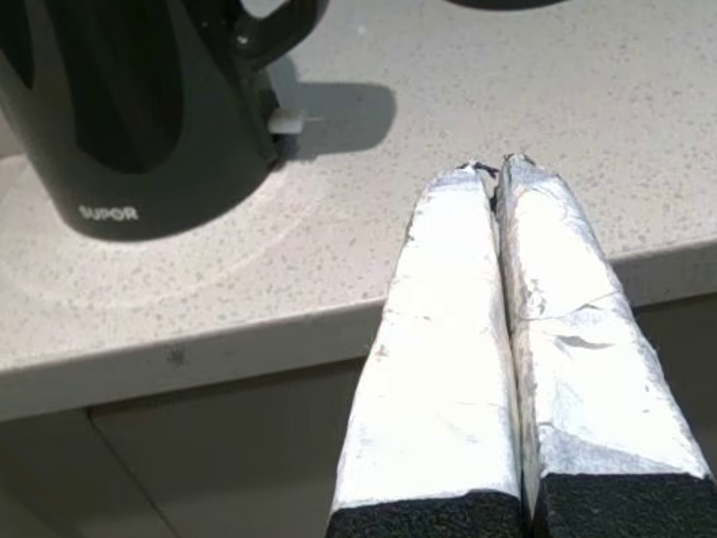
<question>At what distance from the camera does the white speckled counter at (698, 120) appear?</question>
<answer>17.6 inches</answer>
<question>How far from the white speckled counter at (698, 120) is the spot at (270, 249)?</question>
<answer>9.1 inches</answer>
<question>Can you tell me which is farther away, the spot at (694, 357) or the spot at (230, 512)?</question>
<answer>The spot at (230, 512)</answer>
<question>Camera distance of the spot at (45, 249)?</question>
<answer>19.1 inches</answer>
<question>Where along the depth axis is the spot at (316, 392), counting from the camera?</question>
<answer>18.6 inches</answer>
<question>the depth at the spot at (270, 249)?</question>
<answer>17.7 inches</answer>
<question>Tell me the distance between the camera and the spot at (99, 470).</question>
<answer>20.2 inches</answer>
